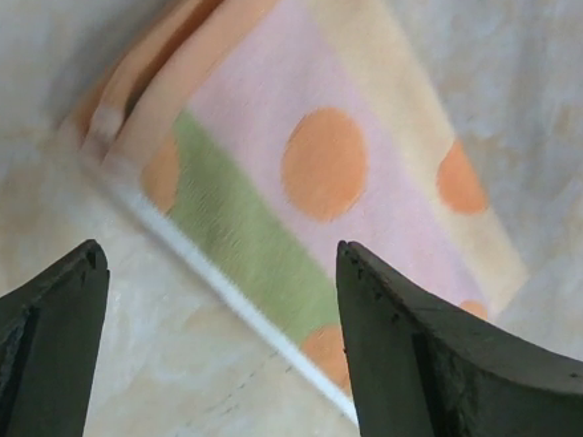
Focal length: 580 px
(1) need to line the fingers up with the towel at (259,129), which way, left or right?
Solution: right
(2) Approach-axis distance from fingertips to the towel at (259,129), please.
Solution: 66mm
